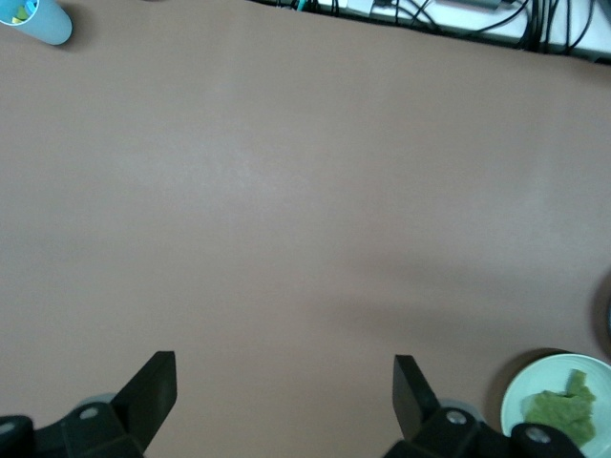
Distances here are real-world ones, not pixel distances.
Q1. distance the point at 345,146 and the point at 207,222
A1. 24.9 centimeters

Q2. Judging from the image, how far is the point at 93,140 from the point at 205,292?
A2. 30.6 centimeters

Q3. Checking: how far is the point at 207,222 from my camera right now?
A3. 59.2 centimeters

Q4. How far is the point at 90,220 to the point at 533,55?
A4. 74.3 centimeters

Q5. Tell me the distance between the camera and the point at 533,55.
A5. 55.7 centimeters

Q6. How far away does the point at 205,292 sit from the point where this was shot?
A6. 59.8 centimeters

